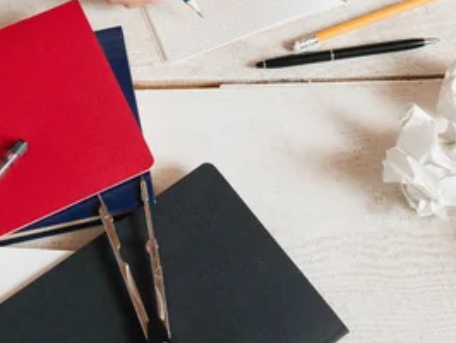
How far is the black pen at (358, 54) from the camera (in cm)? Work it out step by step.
Opposite edges: (254, 65), (438, 40)
True size across the line of sight: about 16.3 cm
Apparent size = sqrt((438 - 254)^2 + (65 - 40)^2) = 186 px
Focal length: about 760 px
Depth = focal length * true size / apparent size = 760 * 16.3 / 186 = 66.6 cm
